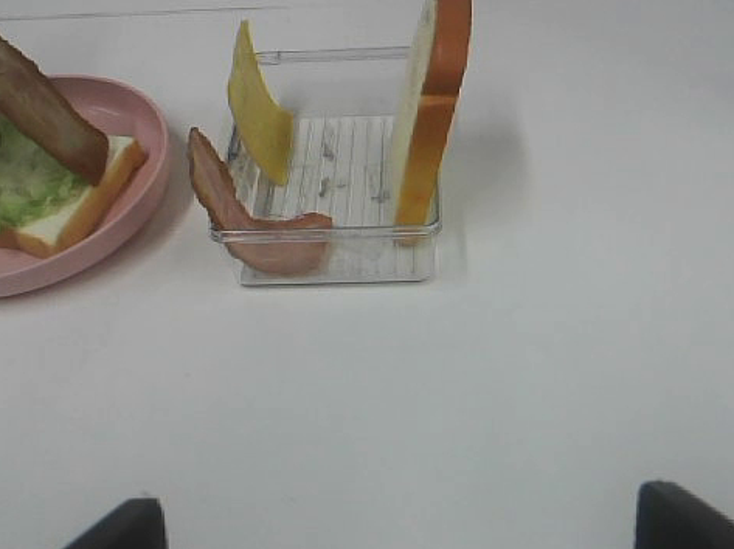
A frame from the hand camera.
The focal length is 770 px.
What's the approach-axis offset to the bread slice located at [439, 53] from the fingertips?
It's 33.3 cm.
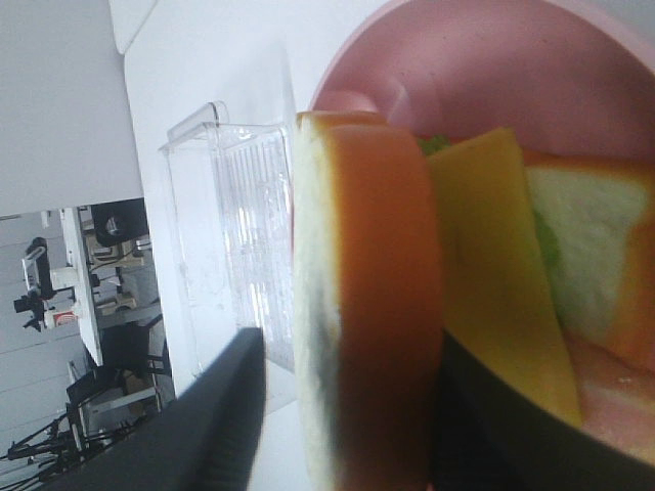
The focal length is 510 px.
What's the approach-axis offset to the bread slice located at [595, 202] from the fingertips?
It's 1.9 cm.
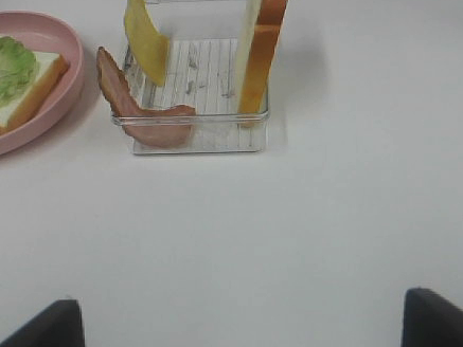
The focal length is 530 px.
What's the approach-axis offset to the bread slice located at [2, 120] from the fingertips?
It's 37.6 cm.
